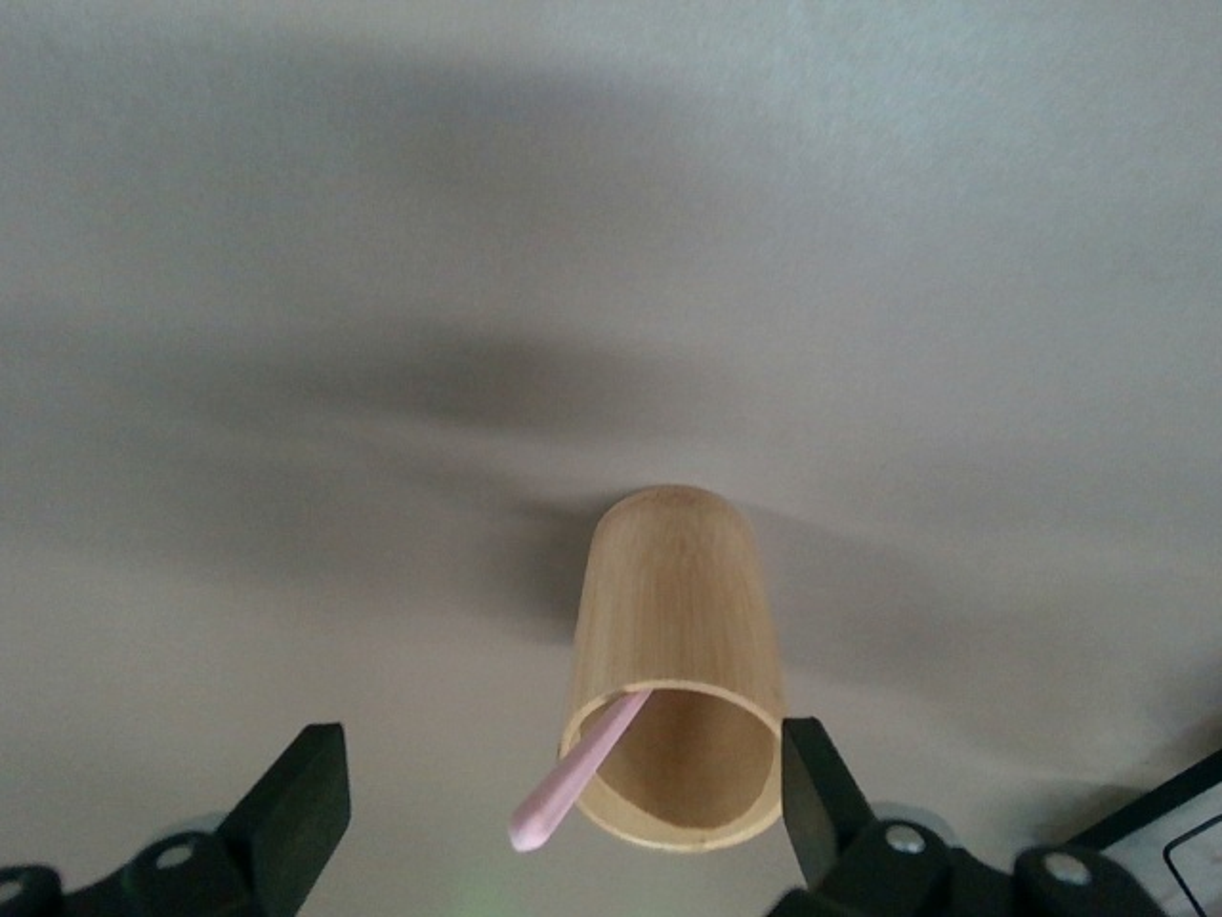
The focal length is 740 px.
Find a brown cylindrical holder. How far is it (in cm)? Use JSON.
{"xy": [673, 660], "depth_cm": 23.5}
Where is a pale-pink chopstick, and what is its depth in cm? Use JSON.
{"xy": [575, 780], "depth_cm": 17.0}
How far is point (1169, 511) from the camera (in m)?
0.322
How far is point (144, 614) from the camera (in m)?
0.390
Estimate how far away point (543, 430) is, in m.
0.324
